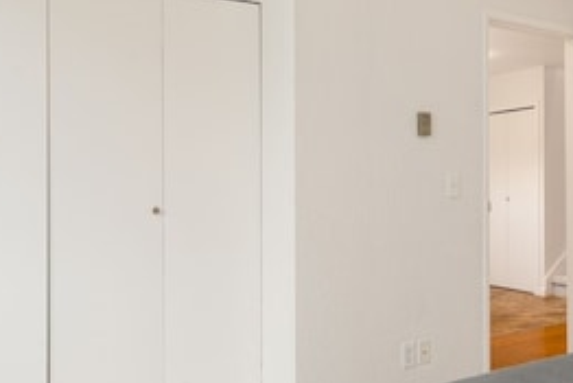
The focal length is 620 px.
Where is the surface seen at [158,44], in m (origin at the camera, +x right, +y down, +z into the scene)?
(-0.53, -0.64, 2.81)

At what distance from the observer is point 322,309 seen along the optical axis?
270cm

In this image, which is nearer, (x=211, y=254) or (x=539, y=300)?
(x=211, y=254)

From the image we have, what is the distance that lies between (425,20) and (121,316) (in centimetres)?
192

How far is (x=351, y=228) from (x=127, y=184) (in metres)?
0.97

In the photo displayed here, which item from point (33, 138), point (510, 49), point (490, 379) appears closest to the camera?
point (490, 379)

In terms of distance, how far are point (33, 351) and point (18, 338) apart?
0.26ft

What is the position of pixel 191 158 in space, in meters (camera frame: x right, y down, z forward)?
(-0.40, -0.15, 2.87)

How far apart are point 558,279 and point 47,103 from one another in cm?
485

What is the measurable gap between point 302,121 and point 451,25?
986 mm

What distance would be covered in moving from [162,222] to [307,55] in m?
0.96

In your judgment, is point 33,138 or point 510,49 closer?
point 33,138

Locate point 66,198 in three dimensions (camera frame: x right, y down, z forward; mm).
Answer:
(-855, 24, 2672)

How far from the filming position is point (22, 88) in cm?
259

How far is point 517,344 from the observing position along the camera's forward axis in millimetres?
4114

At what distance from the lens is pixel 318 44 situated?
2.70 metres

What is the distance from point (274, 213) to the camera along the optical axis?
9.36ft

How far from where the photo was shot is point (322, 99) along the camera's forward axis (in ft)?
8.89

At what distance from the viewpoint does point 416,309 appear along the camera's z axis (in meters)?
2.89

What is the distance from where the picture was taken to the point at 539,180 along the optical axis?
5.75 metres

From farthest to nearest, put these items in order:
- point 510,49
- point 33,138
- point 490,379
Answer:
point 510,49, point 33,138, point 490,379

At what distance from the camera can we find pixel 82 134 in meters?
2.69

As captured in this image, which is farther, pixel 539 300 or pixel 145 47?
pixel 539 300
